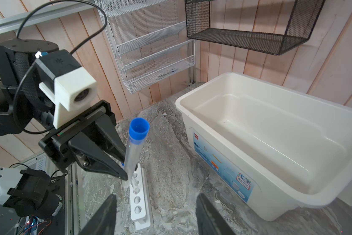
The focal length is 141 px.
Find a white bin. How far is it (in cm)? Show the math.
Position in the image: (237, 172)
Opposite edges: (253, 210), (290, 90)
Size in the image = sqrt((290 - 253)^2 + (210 - 90)^2) = 126 px
True size ≈ 27.6 cm
Depth = focal length * true size / size in the image = 141 * 27.6 / 126 = 30.9 cm
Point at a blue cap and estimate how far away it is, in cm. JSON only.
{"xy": [138, 128], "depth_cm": 11.5}
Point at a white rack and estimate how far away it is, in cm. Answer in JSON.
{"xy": [141, 211], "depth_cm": 33.4}
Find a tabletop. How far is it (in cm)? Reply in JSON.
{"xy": [173, 163], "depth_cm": 46.2}
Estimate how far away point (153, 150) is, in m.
0.517
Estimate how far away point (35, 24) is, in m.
0.453
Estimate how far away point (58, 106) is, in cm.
14.5
